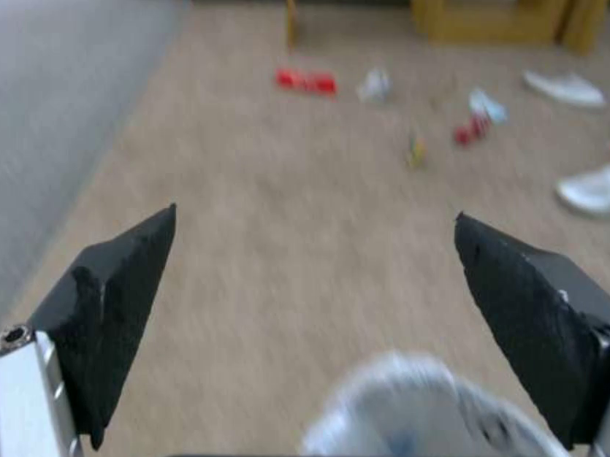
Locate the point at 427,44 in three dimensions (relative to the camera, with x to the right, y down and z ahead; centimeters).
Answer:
(55.1, -61.8, 161.9)

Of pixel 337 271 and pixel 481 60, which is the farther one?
pixel 481 60

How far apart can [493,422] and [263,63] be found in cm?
133.7

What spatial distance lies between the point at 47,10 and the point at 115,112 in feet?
3.951

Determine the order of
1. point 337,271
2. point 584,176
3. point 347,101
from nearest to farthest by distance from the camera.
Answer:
1. point 337,271
2. point 584,176
3. point 347,101

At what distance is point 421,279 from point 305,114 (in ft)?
2.008

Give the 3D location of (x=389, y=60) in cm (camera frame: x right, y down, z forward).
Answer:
(34.8, -52.3, 148.8)

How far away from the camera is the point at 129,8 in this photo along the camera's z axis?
6.307ft

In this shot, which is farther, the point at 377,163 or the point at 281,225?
the point at 377,163

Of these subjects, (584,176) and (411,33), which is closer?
(584,176)

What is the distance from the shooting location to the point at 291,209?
2.893ft

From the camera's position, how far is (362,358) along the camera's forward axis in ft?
2.083

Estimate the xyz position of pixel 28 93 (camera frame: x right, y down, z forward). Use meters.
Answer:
(-1.017, -0.374, 1.252)

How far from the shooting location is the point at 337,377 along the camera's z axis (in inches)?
23.96

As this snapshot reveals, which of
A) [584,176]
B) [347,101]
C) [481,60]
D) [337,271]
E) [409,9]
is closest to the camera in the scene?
[337,271]

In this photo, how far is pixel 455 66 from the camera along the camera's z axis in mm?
1464

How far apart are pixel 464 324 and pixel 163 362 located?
0.555 m

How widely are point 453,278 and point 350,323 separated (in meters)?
0.244

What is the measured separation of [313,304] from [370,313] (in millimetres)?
110

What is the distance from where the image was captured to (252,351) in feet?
2.075

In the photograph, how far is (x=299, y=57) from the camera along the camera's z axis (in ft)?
4.910

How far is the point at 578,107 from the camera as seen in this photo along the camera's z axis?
1.258 meters

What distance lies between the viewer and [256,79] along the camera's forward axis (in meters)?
1.351
